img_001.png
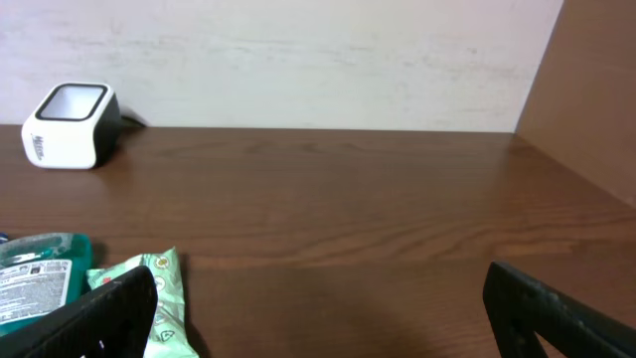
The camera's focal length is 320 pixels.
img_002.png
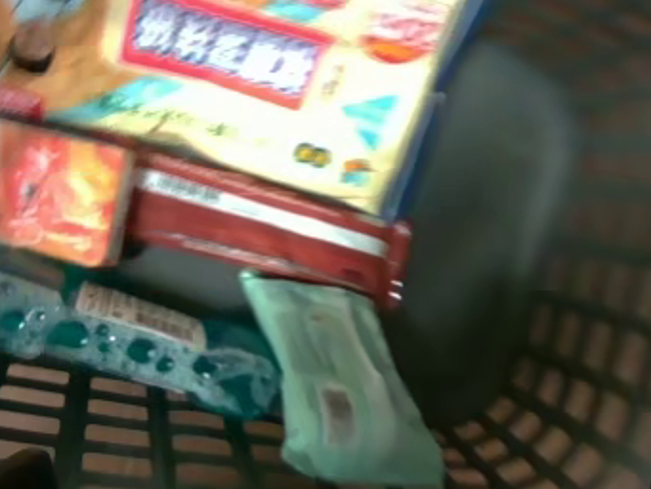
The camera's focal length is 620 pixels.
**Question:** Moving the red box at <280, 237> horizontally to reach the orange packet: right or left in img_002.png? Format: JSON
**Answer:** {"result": "left"}

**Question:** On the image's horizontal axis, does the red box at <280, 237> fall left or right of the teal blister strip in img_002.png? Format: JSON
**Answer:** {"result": "right"}

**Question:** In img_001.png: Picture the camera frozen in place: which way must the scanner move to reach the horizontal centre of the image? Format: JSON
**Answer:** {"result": "right"}

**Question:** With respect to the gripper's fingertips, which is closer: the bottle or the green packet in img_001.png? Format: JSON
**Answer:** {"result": "green packet"}

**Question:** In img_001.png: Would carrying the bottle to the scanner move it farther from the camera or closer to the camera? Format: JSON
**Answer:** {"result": "farther"}

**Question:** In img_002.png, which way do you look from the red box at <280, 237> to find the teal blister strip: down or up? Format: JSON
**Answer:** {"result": "down"}

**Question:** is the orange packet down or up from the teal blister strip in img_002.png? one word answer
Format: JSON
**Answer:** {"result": "up"}

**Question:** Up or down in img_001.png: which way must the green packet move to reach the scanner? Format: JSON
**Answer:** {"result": "up"}

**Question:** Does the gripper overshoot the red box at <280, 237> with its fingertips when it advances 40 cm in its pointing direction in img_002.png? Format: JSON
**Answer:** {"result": true}

